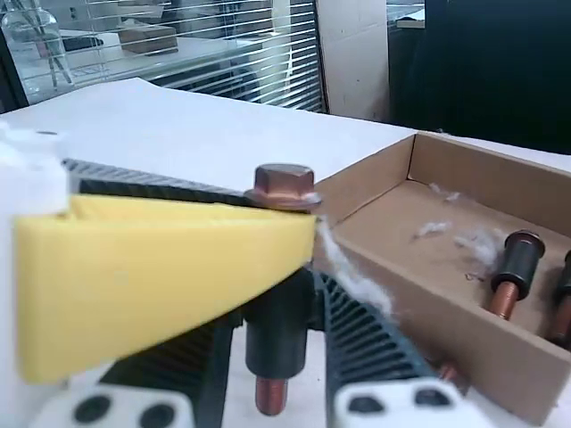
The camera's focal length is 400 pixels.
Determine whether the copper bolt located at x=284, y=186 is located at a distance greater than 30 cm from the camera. No.
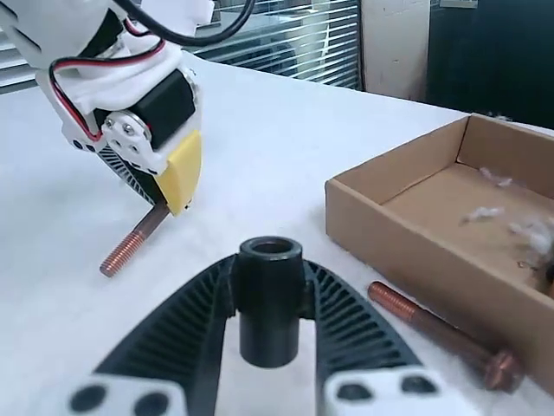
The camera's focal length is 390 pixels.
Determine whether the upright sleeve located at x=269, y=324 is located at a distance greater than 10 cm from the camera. Yes.
